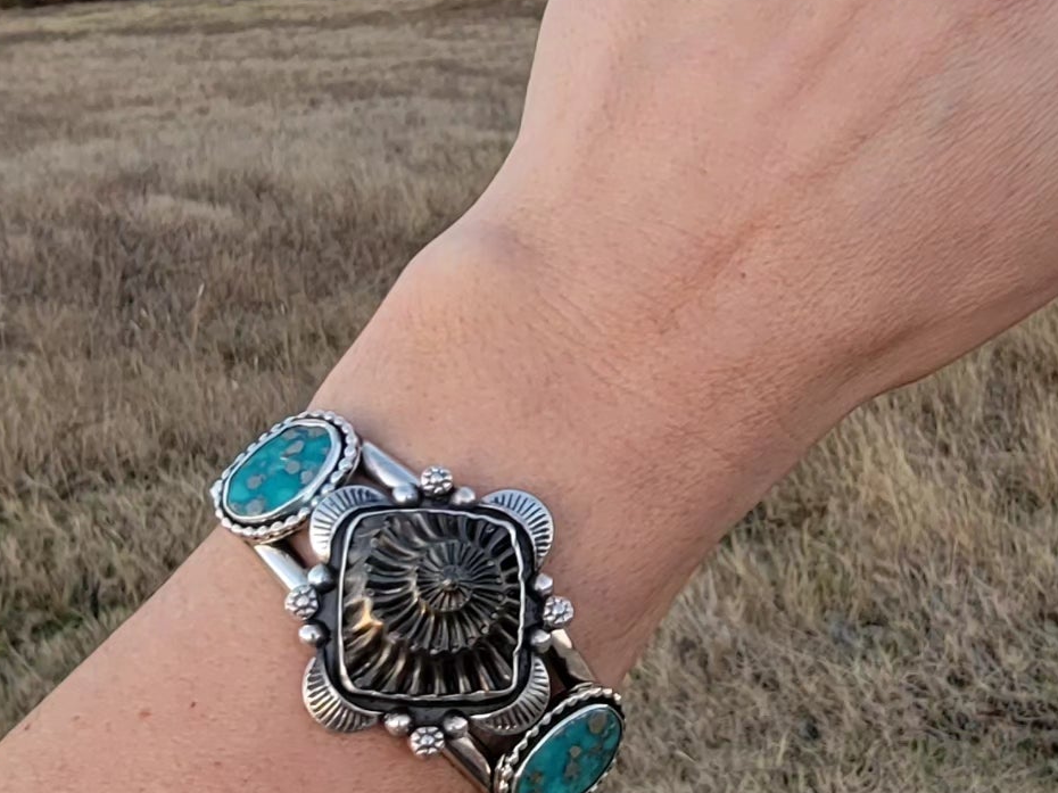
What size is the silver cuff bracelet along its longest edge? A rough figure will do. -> 6 cm
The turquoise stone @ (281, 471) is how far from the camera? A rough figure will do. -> 26 cm
